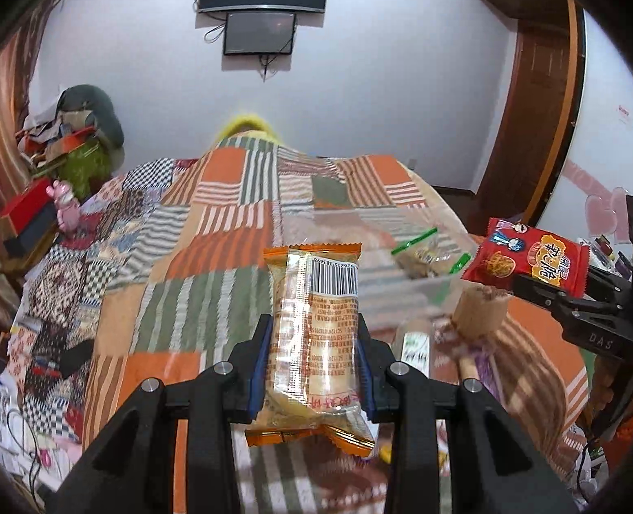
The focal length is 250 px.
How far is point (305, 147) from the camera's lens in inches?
61.57

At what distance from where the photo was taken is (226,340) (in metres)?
0.243

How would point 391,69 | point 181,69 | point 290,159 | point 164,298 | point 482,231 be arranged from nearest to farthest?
point 164,298 → point 290,159 → point 181,69 → point 391,69 → point 482,231

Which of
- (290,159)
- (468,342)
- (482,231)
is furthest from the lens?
(482,231)

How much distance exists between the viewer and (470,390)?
0.201ft

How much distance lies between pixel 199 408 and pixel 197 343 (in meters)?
0.222

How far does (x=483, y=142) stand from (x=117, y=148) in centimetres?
292.5

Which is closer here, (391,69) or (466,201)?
(391,69)

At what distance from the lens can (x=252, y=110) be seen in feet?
4.291

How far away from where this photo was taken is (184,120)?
47.86 inches

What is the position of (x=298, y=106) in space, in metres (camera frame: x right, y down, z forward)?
(-0.110, -0.938, 1.356)

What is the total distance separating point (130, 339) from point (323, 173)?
62.5cm

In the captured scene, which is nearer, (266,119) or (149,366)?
(149,366)

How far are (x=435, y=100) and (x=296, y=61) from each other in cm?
106.5

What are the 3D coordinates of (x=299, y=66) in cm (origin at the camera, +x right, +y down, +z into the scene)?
(-9.7, -113.6, 117.8)

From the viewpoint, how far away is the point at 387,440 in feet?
0.492

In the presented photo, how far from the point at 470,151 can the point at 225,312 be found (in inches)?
94.49

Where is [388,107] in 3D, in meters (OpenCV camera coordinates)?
(0.499, -1.036, 1.466)

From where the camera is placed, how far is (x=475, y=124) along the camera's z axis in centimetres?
163.4

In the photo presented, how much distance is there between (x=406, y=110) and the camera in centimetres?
149.9

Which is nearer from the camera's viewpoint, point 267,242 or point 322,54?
point 267,242

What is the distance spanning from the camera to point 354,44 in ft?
3.682
